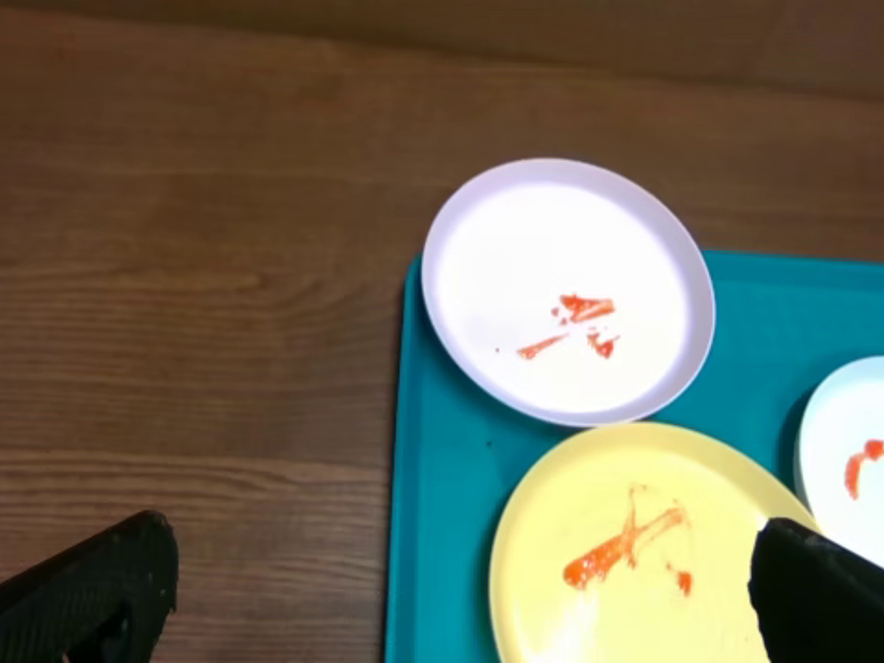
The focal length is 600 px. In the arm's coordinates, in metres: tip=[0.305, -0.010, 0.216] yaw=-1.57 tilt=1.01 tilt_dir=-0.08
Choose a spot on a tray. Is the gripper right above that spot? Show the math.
Tray: pixel (446, 481)
Spot straight below the gripper: (399, 645)
Error right in the image: about 0.021 m
Error up in the image: about 0.082 m
Image right, in the arm's axes = (cos(yaw), sin(yaw)) = (cos(-1.57), sin(-1.57)) = (0.001, -1.000)
Image up, in the arm's axes = (-sin(yaw), cos(yaw)) = (1.000, 0.001)
Move = error right * image right + error up * image up = 0.021 * (0.001, -1.000) + 0.082 * (1.000, 0.001) = (0.082, -0.021) m
Goal = tip + move = (0.305, -0.010) + (0.082, -0.021) = (0.387, -0.031) m
Distance to move = sqrt(0.082^2 + (-0.021)^2) = 0.085 m
Lined up (within 0.02 m)? 0.085 >= 0.02, so no
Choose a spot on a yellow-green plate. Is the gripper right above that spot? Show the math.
Yellow-green plate: pixel (647, 535)
Spot straight below the gripper: (399, 645)
Error right in the image: about 0.129 m
Error up in the image: about 0.055 m
Image right, in the arm's axes = (cos(yaw), sin(yaw)) = (cos(-1.57), sin(-1.57)) = (0.001, -1.000)
Image up, in the arm's axes = (-sin(yaw), cos(yaw)) = (1.000, 0.001)
Move = error right * image right + error up * image up = 0.129 * (0.001, -1.000) + 0.055 * (1.000, 0.001) = (0.055, -0.129) m
Goal = tip + move = (0.305, -0.010) + (0.055, -0.129) = (0.360, -0.139) m
Distance to move = sqrt(0.055^2 + (-0.129)^2) = 0.140 m
Lined up (within 0.02 m)? 0.140 >= 0.02, so no
